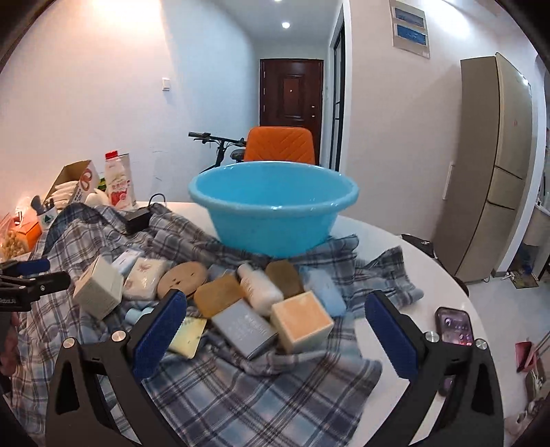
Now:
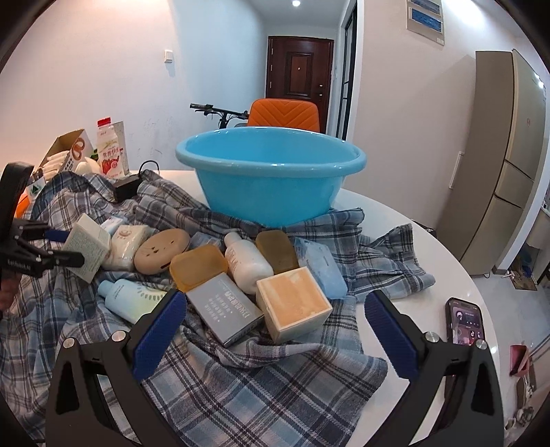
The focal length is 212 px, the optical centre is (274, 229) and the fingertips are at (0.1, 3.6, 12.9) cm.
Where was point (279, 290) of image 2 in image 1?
[290, 311]
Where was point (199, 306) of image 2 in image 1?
[223, 328]
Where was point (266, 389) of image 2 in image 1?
[284, 392]
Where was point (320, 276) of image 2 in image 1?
[322, 298]
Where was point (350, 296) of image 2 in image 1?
[348, 313]
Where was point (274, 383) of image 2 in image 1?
[290, 386]
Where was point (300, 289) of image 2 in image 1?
[308, 310]
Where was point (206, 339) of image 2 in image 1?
[231, 354]
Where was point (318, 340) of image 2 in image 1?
[324, 349]
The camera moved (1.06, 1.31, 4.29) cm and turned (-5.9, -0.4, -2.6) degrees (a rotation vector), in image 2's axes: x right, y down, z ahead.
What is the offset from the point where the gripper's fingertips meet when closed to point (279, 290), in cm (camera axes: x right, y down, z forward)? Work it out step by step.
In image 1: (290, 311)
Lens distortion: small
With the camera's turn undone = (290, 311) rotated by (5.9, 0.4, 2.6) degrees = (288, 287)
Shift in x = 288 − 279 = 9 px, too small to triangulate
Depth ≈ 17.2 cm
Right of the camera ≈ 0.5 cm
Down from the camera ≈ 5.1 cm
From the fingertips = (right, down, depth) − fingertips = (0.5, 5.1, 17.2) − (0.1, 3.6, 12.9) = (0.4, 1.5, 4.3) cm
Would closing now pinch that exact spot? no
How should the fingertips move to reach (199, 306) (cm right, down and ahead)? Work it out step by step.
In image 1: (223, 328)
Lens distortion: large, but it mostly cancels out here
With the camera's turn undone = (223, 328) rotated by (5.9, 0.4, 2.6) degrees = (223, 300)
Shift in x = 223 − 199 = 24 px
Pixels from centre = 223 − 274 = -51 px
Depth = (focal length × move right − pixels from centre × move ahead) / shift = (212 × 1.06 − (-51) × 4.29) / 24 = (224.72 − (-218.79)) / 24 = 443.51 / 24 = 18.5 cm
Right of the camera ≈ -7.2 cm
Down from the camera ≈ 7.3 cm
From the fingertips = (right, down, depth) − fingertips = (-7.2, 7.3, 18.5) − (0.1, 3.6, 12.9) = (-7.3, 3.7, 5.6) cm
Would closing now pinch that exact spot? no
